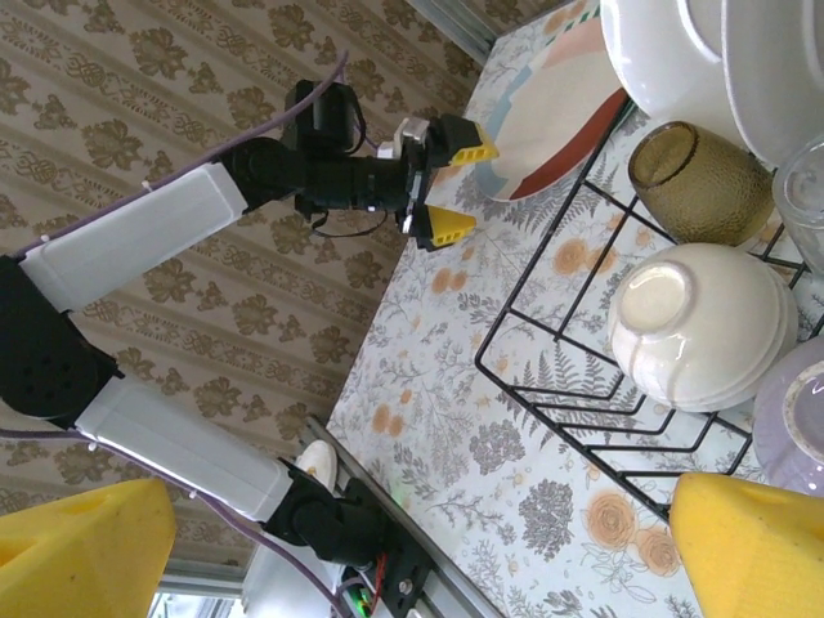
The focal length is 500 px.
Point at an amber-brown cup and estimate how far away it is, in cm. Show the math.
Location: (702, 180)
Edge pixels: (650, 134), (752, 236)
Apparent size = sqrt((752 - 650)**2 + (236 - 134)**2) = 144 px
Real size ~ 9.8 cm
Distance = focal length * real size / apparent size = 500 * 9.8 / 144 = 34.0 cm
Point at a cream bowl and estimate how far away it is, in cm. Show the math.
Location: (702, 328)
Edge pixels: (644, 391), (752, 257)
Apparent size = sqrt((752 - 644)**2 + (391 - 257)**2) = 172 px
Real size ~ 10.5 cm
Distance = focal length * real size / apparent size = 500 * 10.5 / 172 = 30.5 cm
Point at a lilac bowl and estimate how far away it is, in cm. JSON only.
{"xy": [792, 417], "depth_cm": 22.9}
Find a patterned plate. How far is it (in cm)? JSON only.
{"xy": [547, 116], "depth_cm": 62.9}
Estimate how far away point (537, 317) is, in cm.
51.7
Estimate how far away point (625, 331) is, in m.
0.326
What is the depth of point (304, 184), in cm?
49.1
